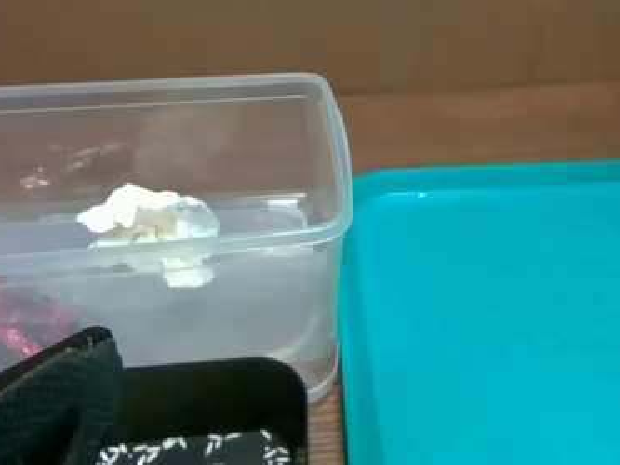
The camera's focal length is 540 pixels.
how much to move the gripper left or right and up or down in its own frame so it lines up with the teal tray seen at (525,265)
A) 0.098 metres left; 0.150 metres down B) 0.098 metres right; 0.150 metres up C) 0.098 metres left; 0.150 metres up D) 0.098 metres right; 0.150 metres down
D

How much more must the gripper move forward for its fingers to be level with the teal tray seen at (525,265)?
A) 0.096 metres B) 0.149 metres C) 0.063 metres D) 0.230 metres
D

